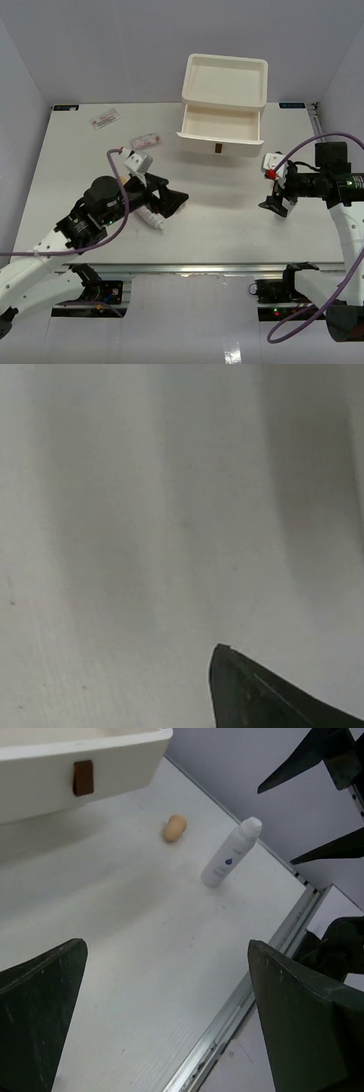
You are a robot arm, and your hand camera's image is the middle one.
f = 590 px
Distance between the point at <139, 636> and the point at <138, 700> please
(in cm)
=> 4.2 centimeters.
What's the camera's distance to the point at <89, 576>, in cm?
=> 38.6 centimeters.
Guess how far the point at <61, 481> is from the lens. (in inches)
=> 15.2 inches.
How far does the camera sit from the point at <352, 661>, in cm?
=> 46.0 centimeters.
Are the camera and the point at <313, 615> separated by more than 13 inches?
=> Yes.
